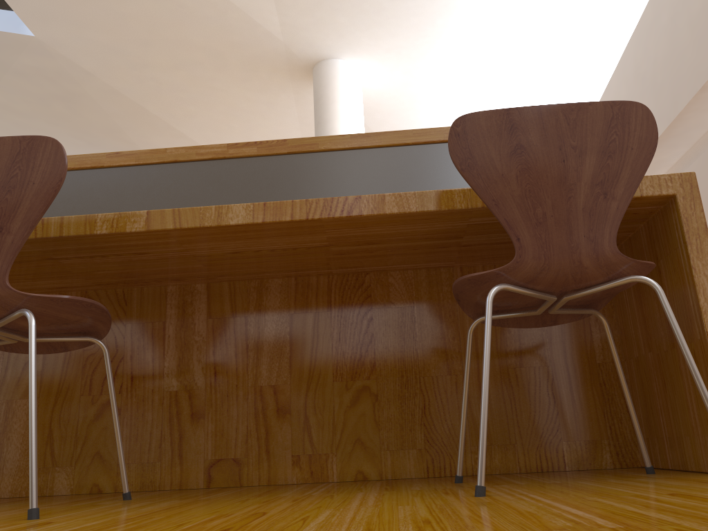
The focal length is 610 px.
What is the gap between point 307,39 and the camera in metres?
4.99

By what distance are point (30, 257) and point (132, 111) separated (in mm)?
5447

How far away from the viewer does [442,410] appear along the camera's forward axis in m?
1.63

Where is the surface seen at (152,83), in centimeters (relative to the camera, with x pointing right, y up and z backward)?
(-192, 173, -584)

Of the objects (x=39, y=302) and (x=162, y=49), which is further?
(x=162, y=49)

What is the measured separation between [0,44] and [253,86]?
7.43 feet

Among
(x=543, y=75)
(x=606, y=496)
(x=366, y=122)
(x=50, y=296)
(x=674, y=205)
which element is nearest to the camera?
(x=606, y=496)

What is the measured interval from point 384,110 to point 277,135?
4.36 feet

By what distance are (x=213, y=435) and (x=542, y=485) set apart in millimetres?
889

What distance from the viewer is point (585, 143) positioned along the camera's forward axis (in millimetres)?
1133

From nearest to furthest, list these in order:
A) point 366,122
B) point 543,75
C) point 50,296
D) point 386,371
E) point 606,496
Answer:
point 606,496 → point 50,296 → point 386,371 → point 543,75 → point 366,122

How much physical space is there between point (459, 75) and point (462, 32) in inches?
23.0

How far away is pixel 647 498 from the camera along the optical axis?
0.83m

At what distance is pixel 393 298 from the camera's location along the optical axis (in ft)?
5.64

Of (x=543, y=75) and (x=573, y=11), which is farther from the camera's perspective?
(x=543, y=75)

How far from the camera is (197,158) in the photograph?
192cm

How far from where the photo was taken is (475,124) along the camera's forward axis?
3.81ft

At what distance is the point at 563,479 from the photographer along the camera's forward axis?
1.27m

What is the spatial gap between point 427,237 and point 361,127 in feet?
12.6

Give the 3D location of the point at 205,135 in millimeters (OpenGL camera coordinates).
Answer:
(-1653, 1445, -6832)

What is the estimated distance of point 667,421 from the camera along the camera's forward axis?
54.7 inches

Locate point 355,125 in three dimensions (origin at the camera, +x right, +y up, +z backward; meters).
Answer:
(0.01, 1.16, -5.10)

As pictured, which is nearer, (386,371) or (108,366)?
(108,366)
